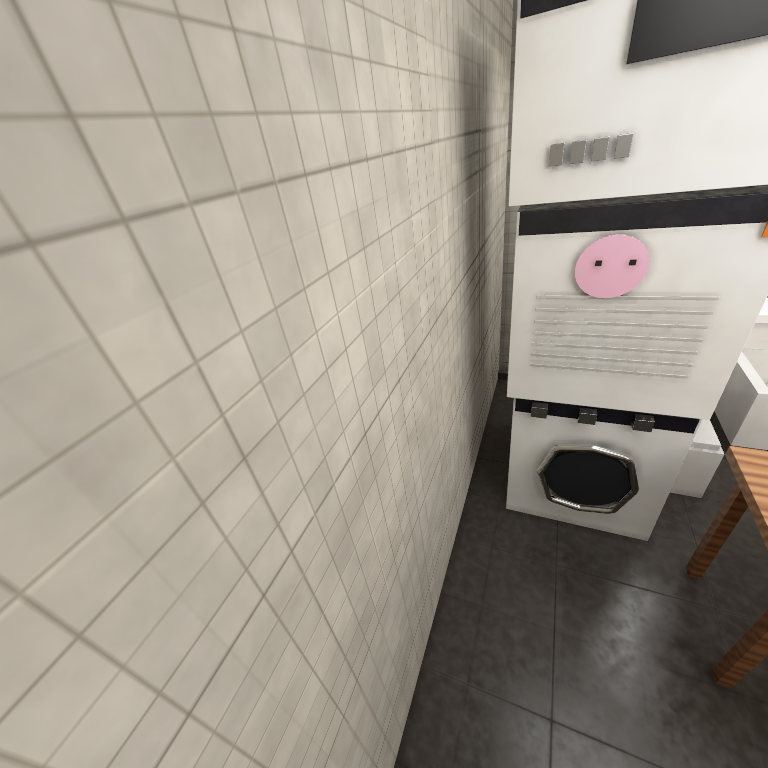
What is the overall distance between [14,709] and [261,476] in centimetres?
29.1

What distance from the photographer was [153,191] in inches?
13.48

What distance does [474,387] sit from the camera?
2.190 m

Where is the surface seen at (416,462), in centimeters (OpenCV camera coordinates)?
(11.1, 26.8, 123.2)

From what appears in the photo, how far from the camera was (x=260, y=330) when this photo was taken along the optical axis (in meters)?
0.490

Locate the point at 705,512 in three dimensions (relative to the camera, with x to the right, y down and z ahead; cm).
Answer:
(180.9, 72.3, 202.7)

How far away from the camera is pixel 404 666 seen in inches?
53.90

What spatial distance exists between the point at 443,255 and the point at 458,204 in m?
0.275

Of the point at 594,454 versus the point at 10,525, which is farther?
the point at 594,454

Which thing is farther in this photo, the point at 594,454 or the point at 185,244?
the point at 594,454

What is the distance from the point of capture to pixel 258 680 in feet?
1.857

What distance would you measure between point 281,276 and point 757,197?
1366 millimetres

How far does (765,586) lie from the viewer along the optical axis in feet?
5.554

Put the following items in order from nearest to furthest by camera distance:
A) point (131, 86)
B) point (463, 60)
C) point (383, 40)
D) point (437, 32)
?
1. point (131, 86)
2. point (383, 40)
3. point (437, 32)
4. point (463, 60)

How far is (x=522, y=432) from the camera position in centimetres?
185.1

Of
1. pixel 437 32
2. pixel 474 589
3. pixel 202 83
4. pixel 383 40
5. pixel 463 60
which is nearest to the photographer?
pixel 202 83

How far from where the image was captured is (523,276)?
4.566 feet

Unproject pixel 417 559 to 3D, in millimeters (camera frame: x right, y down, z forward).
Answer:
(128, 672, 1380)

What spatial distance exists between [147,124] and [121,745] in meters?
0.614

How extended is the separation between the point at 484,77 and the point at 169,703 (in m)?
2.164

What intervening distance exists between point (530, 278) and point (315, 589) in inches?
49.87

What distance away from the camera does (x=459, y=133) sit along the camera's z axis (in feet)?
4.247

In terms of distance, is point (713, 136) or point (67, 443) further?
point (713, 136)
